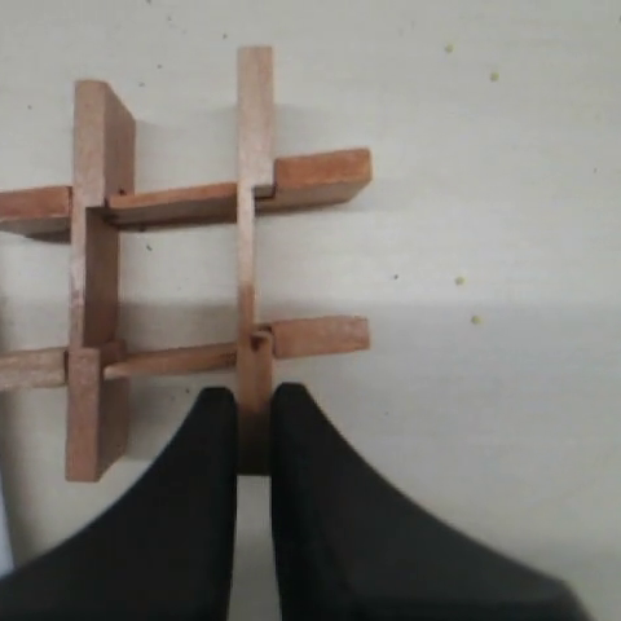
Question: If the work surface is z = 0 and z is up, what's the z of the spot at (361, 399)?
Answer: About 0 mm.

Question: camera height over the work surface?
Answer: About 142 mm.

